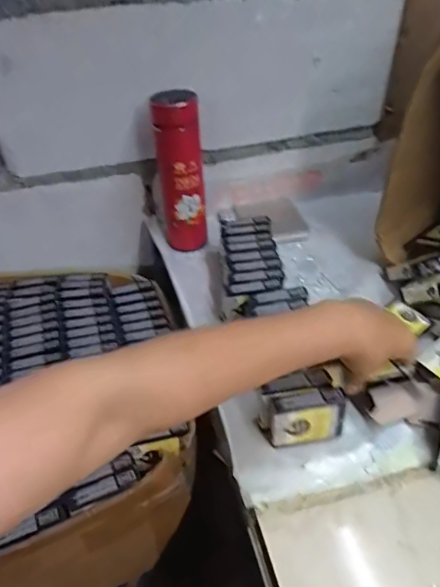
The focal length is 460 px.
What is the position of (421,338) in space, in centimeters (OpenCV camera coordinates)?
(24.1, 5.4, 54.9)

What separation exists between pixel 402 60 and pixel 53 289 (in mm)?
649

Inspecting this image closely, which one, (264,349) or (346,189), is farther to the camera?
(346,189)

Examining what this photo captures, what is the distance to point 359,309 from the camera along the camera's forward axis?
0.404m

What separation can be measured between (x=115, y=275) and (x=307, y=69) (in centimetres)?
43.9

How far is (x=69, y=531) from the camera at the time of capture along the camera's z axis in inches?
17.30

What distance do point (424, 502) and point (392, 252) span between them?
1.213 feet

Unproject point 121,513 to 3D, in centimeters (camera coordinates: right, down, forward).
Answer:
(-10.1, 22.6, 47.0)

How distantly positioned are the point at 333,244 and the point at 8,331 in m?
0.504

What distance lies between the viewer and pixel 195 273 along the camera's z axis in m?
0.704

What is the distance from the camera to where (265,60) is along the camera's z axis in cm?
68.9

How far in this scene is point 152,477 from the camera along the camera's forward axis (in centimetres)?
47.2

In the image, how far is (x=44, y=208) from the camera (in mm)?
703

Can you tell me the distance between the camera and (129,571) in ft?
1.936

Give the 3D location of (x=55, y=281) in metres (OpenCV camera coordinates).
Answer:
(-0.254, -0.018, 0.707)

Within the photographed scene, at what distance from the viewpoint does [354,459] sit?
0.446 metres

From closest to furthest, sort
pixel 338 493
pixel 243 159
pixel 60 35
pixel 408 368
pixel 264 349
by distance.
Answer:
pixel 264 349 → pixel 338 493 → pixel 408 368 → pixel 60 35 → pixel 243 159

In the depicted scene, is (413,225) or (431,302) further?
(413,225)

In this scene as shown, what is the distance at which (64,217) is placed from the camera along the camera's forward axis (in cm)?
72.6

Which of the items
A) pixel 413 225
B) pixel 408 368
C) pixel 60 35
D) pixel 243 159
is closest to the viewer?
pixel 408 368

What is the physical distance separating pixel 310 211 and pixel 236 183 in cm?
13.9

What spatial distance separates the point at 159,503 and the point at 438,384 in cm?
32.7
